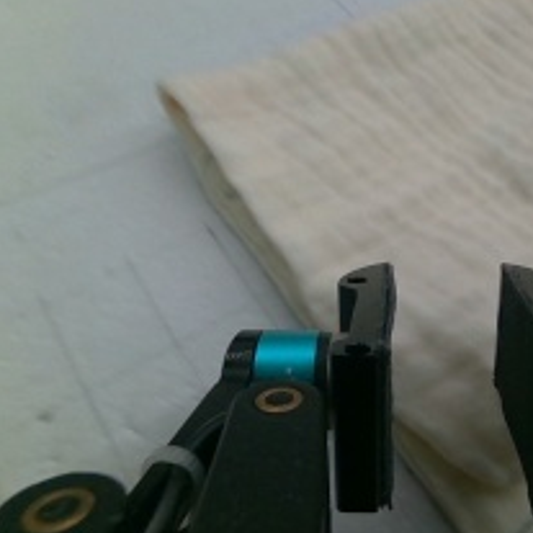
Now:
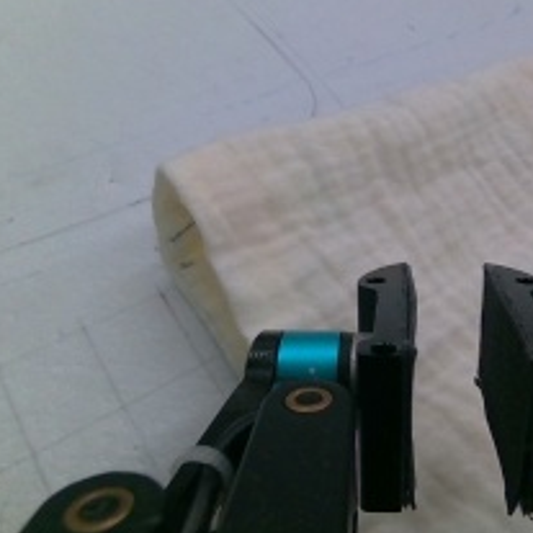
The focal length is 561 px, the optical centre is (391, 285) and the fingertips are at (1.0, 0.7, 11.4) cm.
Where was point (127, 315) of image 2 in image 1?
[174, 250]
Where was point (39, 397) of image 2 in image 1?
[90, 335]
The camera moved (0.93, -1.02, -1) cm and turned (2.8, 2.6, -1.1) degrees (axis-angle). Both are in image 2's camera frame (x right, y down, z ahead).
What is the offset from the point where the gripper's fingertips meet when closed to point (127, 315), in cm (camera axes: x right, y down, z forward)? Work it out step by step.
Match in image 1: (174, 250)
Lens distortion: small
Without the rotation = (174, 250) rotated by (-2.8, -2.6, 1.1) degrees = (145, 273)
Disparity in y = 273 - 315 = -42 px
Pixels from centre = 273 - 285 = -12 px
Depth = (focal length * move down - pixels from centre * move ahead) / disparity = (561 * (-1.02) - (-12) * (-1)) / (-42) = (-572.22 - 12) / (-42) = -584.22 / (-42) = 13.9 cm
Right of the camera = (x - centre x) * depth / focal length = (127 - 391) * 13.9 / 561 = -6.5 cm
Down from the camera = (y - centre y) * depth / focal length = (315 - 285) * 13.9 / 561 = 0.7 cm
From the fingertips = (right, down, depth) - fingertips = (-6.5, 0.7, 13.9) - (1.0, 0.7, 11.4) = (-7.5, 0.0, 2.5) cm
Between the fingers? no
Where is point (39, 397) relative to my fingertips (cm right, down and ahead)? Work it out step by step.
Match in image 1: (90, 335)
Lens distortion: small
Without the rotation = (90, 335) rotated by (-2.8, -2.6, 1.1) degrees = (53, 358)
Disparity in y = 358 - 397 = -39 px
Pixels from centre = 358 - 285 = 73 px
Depth = (focal length * move down - pixels from centre * move ahead) / disparity = (561 * (-1.02) - 73 * (-1)) / (-39) = (-572.22 - (-73)) / (-39) = -499.22 / (-39) = 12.8 cm
Right of the camera = (x - centre x) * depth / focal length = (39 - 391) * 12.8 / 561 = -8.0 cm
Down from the camera = (y - centre y) * depth / focal length = (397 - 285) * 12.8 / 561 = 2.6 cm
From the fingertips = (right, down, depth) - fingertips = (-8.0, 2.6, 12.8) - (1.0, 0.7, 11.4) = (-9.0, 1.9, 1.4) cm
Between the fingers? no
